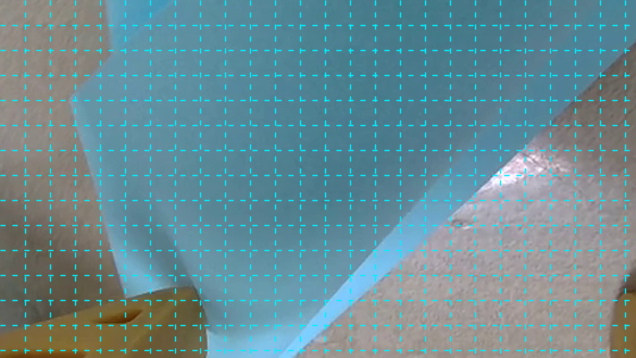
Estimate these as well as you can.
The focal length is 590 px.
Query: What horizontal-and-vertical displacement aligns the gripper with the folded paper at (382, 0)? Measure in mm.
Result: Left 4 mm / up 51 mm.
